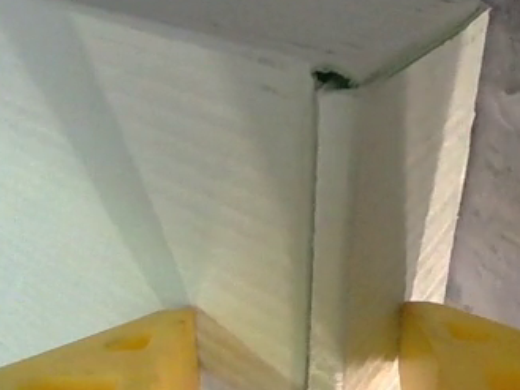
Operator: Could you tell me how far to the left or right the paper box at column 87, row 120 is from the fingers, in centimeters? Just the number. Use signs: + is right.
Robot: -3.2
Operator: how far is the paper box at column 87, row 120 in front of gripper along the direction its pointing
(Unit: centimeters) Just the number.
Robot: 1.2
